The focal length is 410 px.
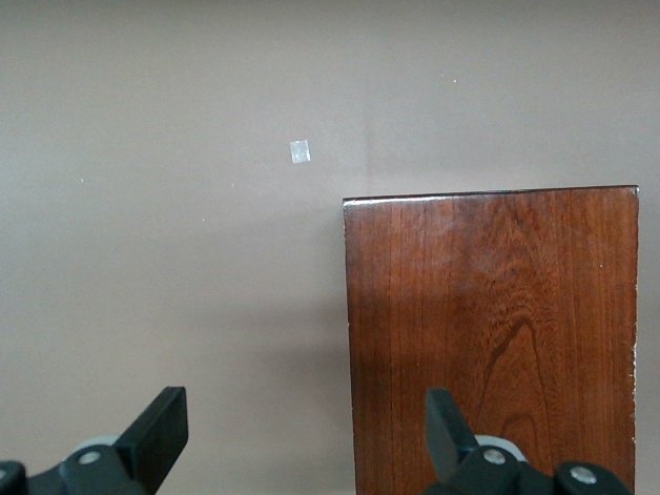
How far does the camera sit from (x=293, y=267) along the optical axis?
0.577 metres

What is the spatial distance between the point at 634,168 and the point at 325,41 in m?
0.453

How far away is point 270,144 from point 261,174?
44mm

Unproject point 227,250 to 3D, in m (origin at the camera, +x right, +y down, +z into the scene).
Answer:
(-0.146, 0.005, 0.580)

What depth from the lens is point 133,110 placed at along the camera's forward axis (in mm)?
571

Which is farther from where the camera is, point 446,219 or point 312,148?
point 312,148

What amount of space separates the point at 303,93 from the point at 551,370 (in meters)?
0.445

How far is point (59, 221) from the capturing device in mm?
588

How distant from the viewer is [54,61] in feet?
1.872

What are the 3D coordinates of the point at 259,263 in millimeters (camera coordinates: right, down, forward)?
(-101, 22, 579)

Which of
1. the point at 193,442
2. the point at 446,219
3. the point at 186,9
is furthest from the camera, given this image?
the point at 193,442

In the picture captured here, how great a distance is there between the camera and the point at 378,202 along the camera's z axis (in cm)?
36.0

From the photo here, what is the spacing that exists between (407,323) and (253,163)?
0.327m

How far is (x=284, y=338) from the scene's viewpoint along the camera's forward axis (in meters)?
0.586

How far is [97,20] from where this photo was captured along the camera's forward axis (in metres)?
0.564

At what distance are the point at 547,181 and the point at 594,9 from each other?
229 mm

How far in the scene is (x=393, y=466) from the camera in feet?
1.235

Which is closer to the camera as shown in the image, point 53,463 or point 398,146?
point 398,146

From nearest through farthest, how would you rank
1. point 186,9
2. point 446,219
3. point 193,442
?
point 446,219
point 186,9
point 193,442

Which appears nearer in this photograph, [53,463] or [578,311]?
[578,311]

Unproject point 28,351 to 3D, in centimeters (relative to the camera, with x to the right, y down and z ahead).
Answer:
(-45.1, 15.6, 60.5)

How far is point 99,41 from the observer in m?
0.566

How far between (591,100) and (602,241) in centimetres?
29.3
